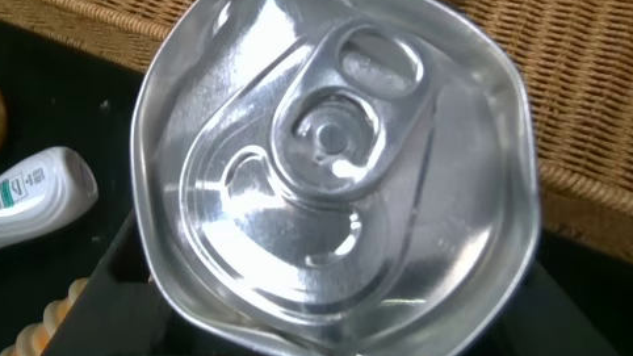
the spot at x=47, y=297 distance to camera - 9.6 inches
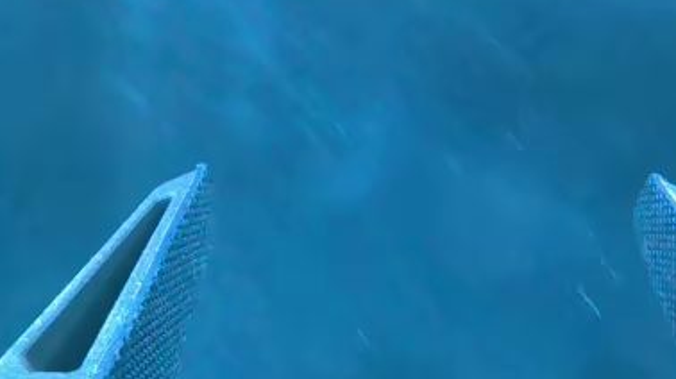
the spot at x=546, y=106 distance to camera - 11.0 inches
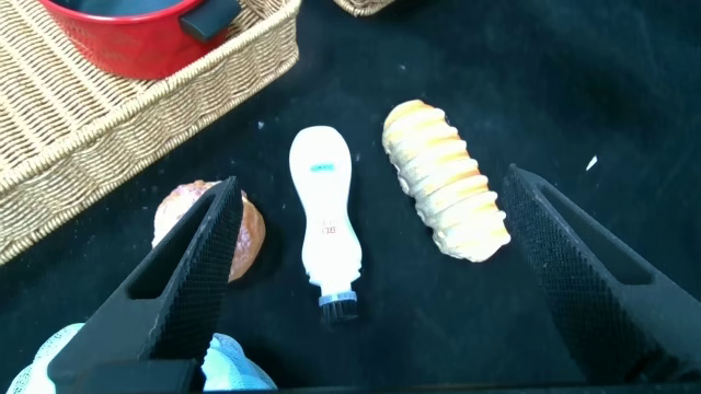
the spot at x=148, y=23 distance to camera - 10.1 inches
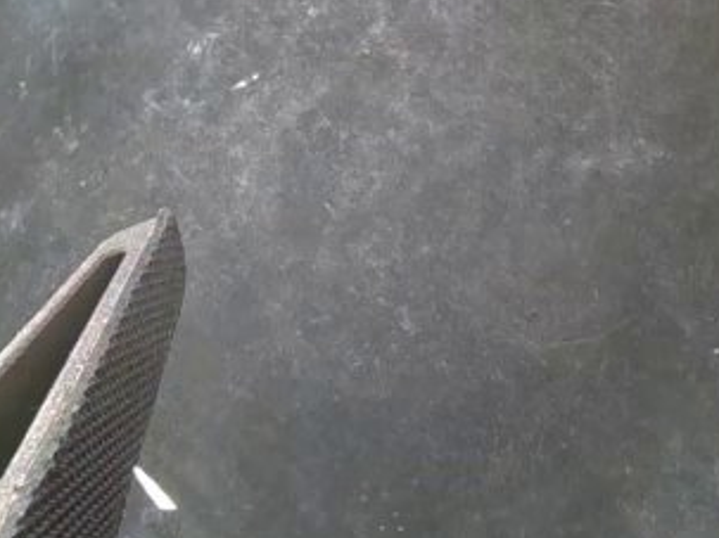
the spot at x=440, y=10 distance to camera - 10.6 inches
